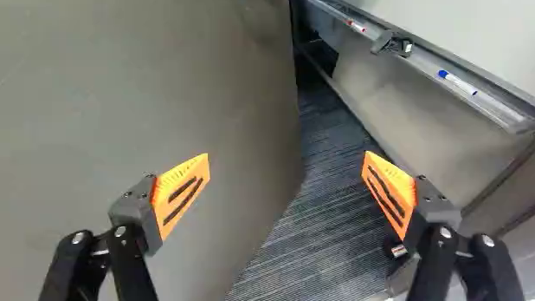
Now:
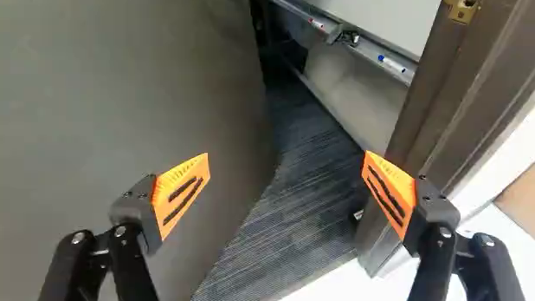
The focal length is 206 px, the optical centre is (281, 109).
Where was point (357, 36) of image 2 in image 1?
[410, 45]
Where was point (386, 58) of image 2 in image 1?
[451, 75]
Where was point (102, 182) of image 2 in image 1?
hidden
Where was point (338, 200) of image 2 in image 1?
[371, 227]
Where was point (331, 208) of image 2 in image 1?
[363, 236]
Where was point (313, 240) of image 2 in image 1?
[342, 272]
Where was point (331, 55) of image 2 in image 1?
[368, 60]
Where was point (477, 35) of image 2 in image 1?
out of view
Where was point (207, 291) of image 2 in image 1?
out of view
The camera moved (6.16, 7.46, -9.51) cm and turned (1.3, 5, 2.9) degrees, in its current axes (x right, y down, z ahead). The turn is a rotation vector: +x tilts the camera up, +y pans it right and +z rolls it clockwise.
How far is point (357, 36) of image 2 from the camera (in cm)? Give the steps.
In image 1: (410, 45)
Lens distortion: small
Without the rotation = (410, 45) rotated by (-1.3, -5, -2.9) degrees = (382, 47)
Parallax in x = 382 - 357 = 25 px
Pixels from centre = 382 - 281 = 101 px
Depth = (focal length · move right - pixels from centre · move ahead) / parallax = (206 · 6.16 - 101 · (-9.51)) / 25 = (1268.96 - (-960.51)) / 25 = 2229.47 / 25 = 89.2 cm
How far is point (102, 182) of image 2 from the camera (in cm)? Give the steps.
In image 1: hidden, so can't triangulate
Estimated depth ≈ 40.7 cm
